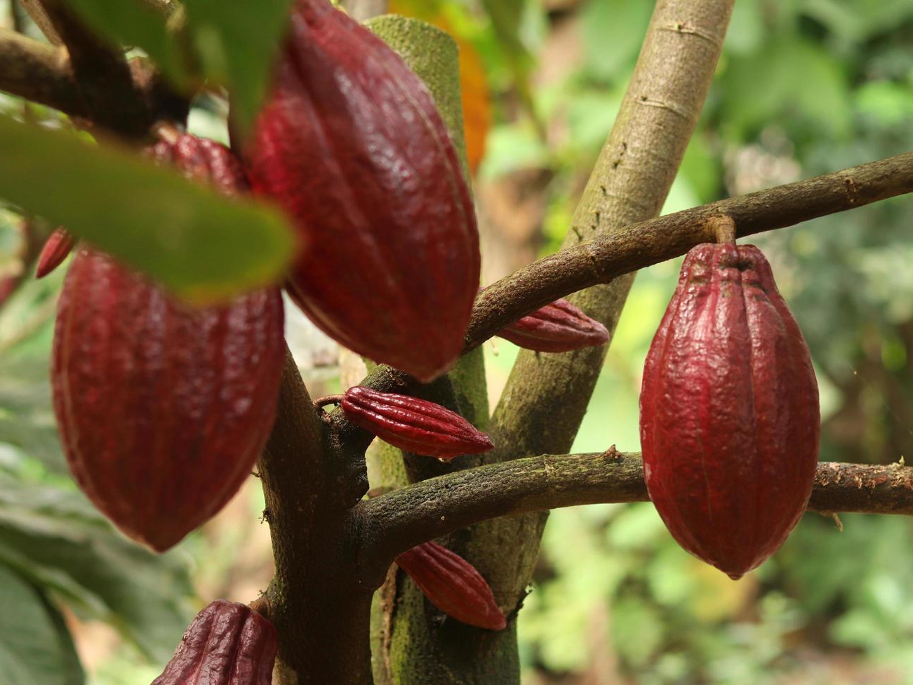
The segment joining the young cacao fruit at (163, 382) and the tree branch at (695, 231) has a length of 0.27 m.
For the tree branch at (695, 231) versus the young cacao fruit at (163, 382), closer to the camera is the young cacao fruit.
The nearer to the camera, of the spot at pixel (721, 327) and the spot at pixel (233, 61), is the spot at pixel (233, 61).
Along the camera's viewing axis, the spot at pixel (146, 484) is 0.63 m out.
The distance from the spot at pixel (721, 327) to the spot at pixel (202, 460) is 0.24 m.
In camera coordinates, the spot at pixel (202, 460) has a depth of 0.63 m.
